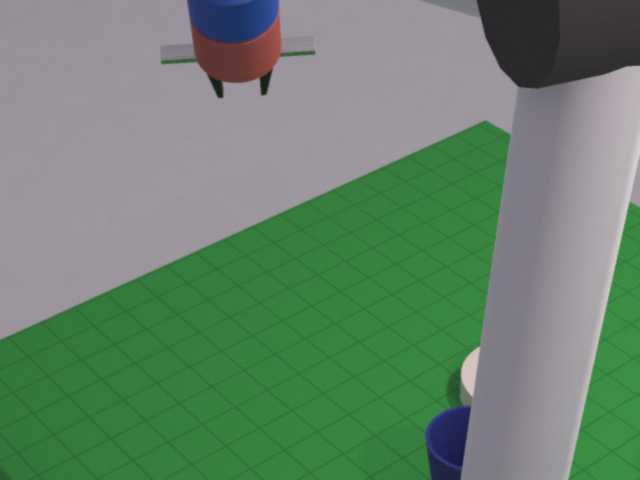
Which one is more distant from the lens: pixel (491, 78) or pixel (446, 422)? Pixel (491, 78)
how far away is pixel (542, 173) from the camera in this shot 2 ft
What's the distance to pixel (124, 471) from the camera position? 4 ft
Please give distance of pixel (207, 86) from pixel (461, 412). 8 ft
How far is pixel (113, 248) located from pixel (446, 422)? 6 ft
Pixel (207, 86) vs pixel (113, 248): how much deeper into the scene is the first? 2 ft
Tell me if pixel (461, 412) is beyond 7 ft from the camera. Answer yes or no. No
